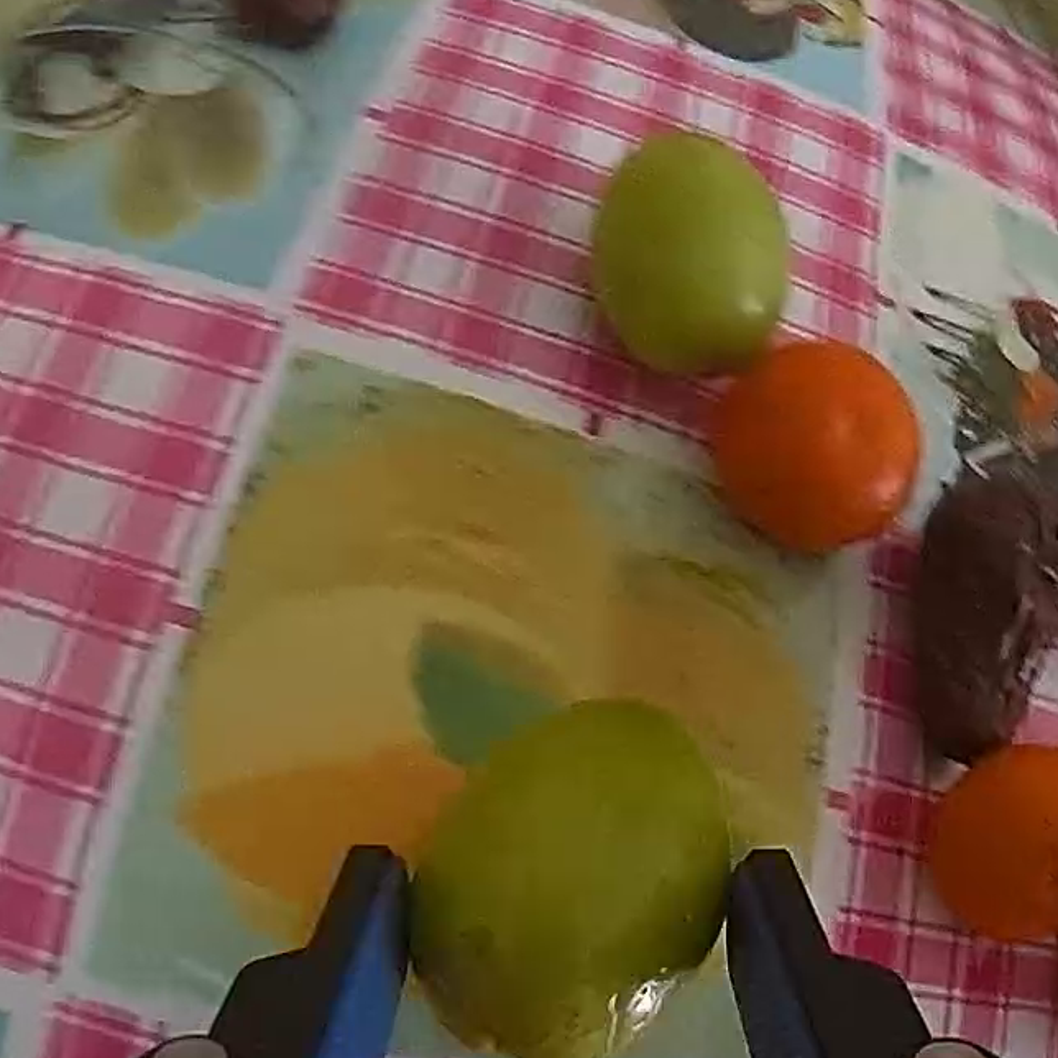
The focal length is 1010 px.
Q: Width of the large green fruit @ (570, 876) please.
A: 4.4 cm
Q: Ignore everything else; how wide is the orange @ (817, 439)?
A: 3.6 cm
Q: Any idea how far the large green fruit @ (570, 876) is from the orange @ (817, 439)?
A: 9.2 cm
